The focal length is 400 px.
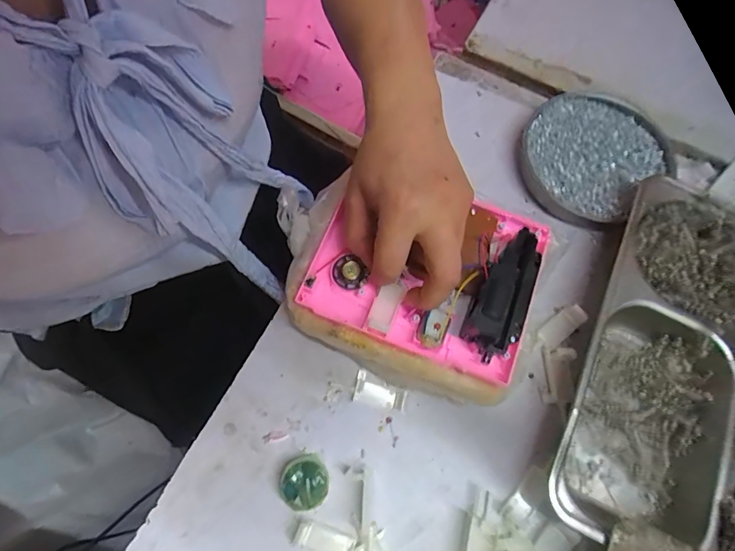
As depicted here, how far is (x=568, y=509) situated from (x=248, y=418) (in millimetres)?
226

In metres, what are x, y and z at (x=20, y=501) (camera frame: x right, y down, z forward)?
(-0.545, 0.356, 0.634)

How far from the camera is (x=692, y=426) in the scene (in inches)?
11.42

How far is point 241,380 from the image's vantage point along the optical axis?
31.3 centimetres

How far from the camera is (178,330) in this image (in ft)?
1.27

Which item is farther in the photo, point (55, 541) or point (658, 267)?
point (55, 541)

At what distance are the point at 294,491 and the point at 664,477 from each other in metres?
0.26

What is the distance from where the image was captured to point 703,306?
0.30 meters

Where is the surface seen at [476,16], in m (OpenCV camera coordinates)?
(0.276, -0.658, 1.024)

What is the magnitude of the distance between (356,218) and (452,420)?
170 mm

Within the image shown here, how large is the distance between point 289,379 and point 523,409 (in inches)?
7.35

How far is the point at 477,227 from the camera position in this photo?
0.32m

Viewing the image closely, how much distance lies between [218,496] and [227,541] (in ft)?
0.10

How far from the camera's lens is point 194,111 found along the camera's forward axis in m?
0.23

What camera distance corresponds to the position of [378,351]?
282 mm

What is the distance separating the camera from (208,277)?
39.4cm

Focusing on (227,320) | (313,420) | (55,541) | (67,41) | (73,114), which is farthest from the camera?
(55,541)

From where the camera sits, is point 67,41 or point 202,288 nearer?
point 67,41

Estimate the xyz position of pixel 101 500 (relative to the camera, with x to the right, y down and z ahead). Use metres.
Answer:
(-0.474, 0.400, 0.719)

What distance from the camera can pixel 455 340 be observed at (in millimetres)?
300

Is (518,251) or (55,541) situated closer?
(518,251)

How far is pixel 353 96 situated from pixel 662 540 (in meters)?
0.70

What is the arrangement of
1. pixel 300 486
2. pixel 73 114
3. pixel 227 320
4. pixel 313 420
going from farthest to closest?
pixel 227 320 > pixel 313 420 > pixel 300 486 > pixel 73 114
